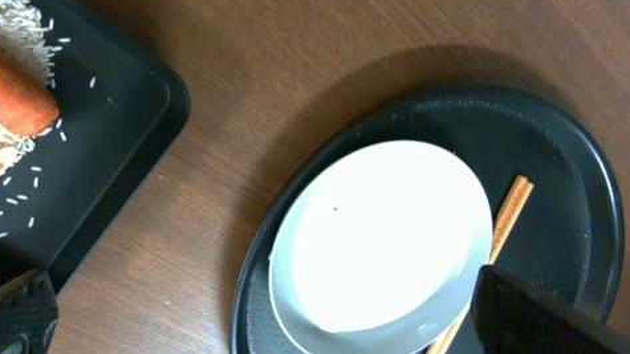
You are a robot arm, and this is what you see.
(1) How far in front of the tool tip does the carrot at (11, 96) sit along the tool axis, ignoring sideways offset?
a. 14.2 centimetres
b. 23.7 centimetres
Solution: a.
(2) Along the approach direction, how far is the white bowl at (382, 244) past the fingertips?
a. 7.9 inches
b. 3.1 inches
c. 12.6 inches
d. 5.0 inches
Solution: a.
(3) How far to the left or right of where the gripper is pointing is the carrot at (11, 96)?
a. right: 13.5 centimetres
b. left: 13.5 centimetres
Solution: b.
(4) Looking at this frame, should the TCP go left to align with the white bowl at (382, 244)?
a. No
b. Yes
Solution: a.
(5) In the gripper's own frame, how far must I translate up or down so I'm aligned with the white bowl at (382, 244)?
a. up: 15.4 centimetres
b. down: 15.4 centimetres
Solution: b.
